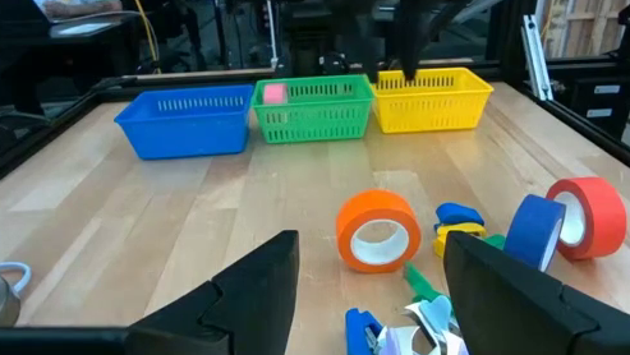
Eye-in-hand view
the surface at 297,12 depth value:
0.64 m.
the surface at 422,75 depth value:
0.60 m.
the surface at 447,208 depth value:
0.35 m.
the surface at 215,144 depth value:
0.51 m.
